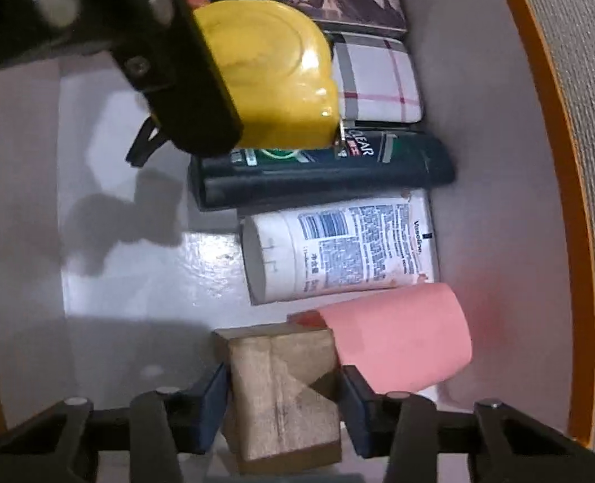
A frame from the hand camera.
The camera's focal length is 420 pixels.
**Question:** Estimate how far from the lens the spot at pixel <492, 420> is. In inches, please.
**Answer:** 3.1

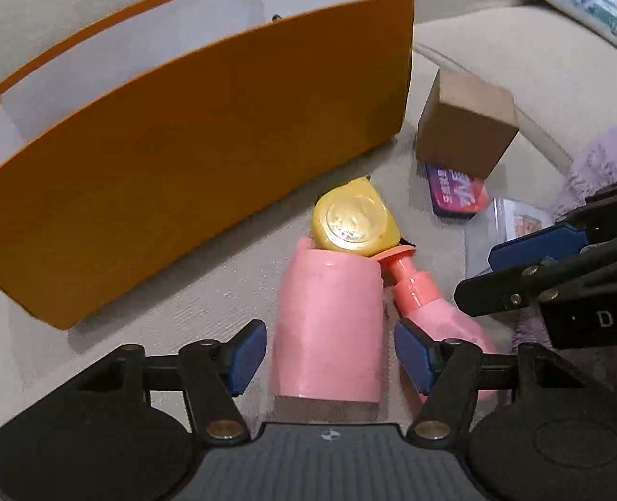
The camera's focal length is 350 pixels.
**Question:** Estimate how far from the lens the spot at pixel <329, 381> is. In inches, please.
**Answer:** 5.4

